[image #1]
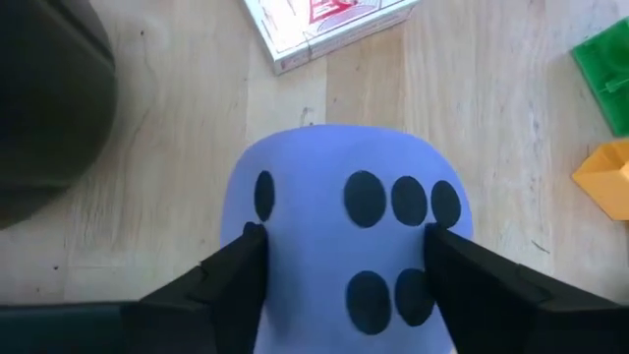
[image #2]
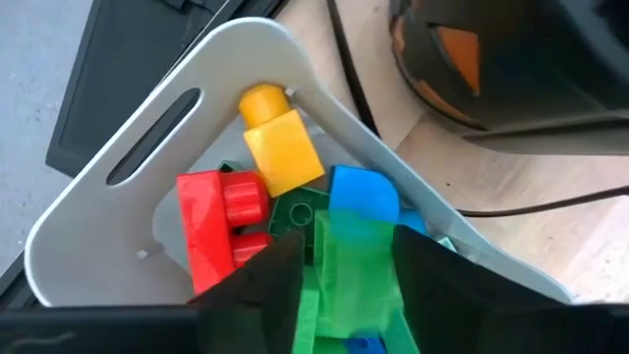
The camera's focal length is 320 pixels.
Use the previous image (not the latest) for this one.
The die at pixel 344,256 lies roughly 2 centimetres from the fingertips.
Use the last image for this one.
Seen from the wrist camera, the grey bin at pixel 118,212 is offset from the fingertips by 11 centimetres left.
